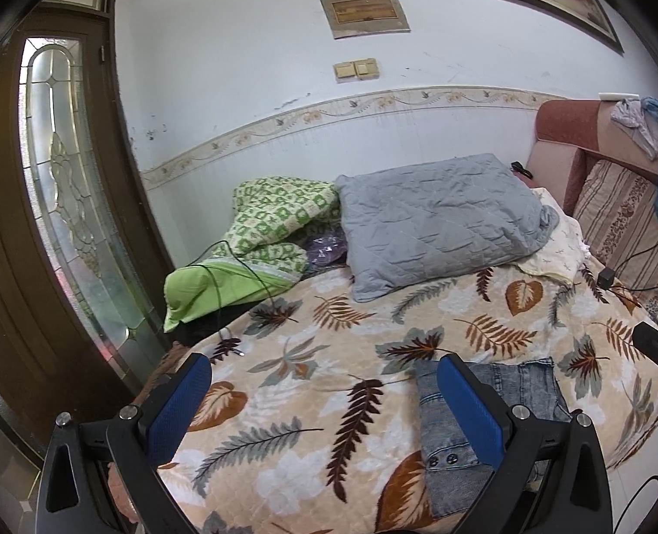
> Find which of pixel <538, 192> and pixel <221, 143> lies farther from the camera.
pixel <221, 143>
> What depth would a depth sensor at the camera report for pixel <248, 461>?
317 millimeters
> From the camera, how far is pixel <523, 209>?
589 millimeters
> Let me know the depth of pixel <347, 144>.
980 millimeters
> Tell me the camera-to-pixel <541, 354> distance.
359 millimeters
